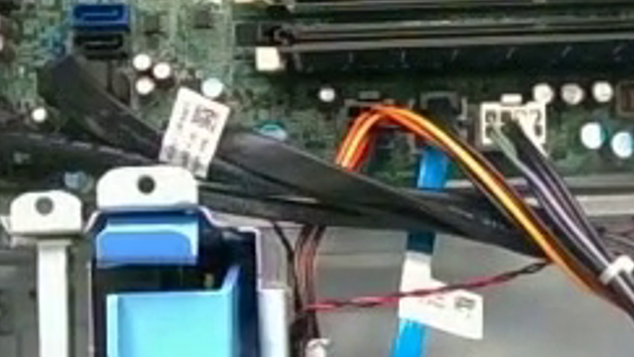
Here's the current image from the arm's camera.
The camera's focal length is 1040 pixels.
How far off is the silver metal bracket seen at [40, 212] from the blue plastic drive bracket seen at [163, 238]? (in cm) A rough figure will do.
2
